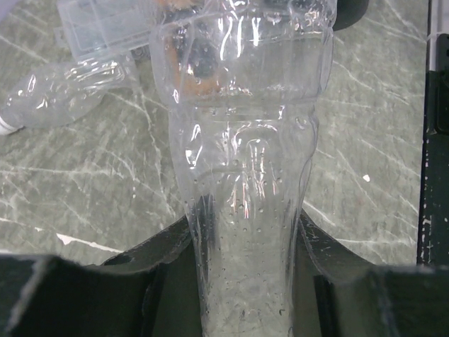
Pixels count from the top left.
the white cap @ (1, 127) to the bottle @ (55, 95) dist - 3.2 in.
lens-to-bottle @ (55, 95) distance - 17.7 in.
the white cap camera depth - 16.0 in.
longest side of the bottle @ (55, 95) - 7.5 in.
